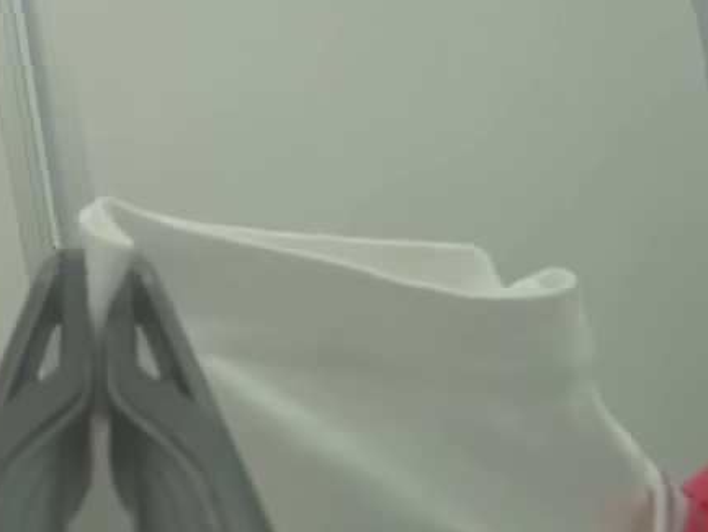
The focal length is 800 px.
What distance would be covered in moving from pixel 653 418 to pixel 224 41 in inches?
29.50

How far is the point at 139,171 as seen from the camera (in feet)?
2.410

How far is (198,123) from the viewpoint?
78.2 centimetres

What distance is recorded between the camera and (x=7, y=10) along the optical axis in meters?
0.661

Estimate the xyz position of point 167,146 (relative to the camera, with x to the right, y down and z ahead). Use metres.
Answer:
(-0.173, -0.113, 0.757)

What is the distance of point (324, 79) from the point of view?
2.930 ft

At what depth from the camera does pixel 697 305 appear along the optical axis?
1273mm

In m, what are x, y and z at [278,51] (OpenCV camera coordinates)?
(-0.076, -0.225, 0.855)

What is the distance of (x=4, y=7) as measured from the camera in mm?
659

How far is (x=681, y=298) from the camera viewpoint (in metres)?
1.251

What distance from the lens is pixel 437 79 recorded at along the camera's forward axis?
100.2 centimetres

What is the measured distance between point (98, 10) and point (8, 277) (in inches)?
10.63

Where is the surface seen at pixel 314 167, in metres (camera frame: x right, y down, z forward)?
(-0.040, -0.102, 0.874)

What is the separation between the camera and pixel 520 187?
107.5 centimetres
